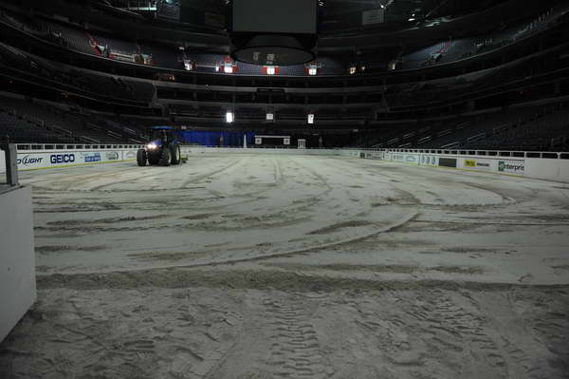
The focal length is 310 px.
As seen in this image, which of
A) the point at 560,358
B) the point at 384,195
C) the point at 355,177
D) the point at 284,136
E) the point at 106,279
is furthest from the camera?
the point at 284,136

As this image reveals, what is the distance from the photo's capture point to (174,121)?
55.4m

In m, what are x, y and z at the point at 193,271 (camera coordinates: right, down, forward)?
(-1.02, 0.92, 3.54)

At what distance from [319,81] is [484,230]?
56191mm

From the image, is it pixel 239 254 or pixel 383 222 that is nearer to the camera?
pixel 239 254

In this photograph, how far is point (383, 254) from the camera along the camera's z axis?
4199 mm

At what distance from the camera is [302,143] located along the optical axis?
56500 mm

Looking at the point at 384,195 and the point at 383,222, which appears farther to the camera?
the point at 384,195

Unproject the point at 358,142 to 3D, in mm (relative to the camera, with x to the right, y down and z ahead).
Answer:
(13229, -8258, 55750)

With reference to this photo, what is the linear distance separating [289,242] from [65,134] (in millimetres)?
31649

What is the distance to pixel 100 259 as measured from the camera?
3.87m

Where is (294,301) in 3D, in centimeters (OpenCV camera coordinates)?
(9, 102, 287)

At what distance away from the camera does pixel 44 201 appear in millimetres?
7473

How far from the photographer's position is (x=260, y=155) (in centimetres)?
4475

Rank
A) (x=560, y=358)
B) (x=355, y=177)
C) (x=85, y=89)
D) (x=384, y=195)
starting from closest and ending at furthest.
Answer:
(x=560, y=358), (x=384, y=195), (x=355, y=177), (x=85, y=89)

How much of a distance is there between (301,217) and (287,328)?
12.4 feet

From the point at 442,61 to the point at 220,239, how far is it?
175ft

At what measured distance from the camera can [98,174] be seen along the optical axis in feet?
46.1

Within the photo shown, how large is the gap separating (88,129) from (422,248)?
130 ft

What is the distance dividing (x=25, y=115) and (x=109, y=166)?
15.6m

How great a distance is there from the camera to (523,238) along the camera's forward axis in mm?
4941

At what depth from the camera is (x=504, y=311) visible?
272cm

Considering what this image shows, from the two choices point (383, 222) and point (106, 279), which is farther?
point (383, 222)
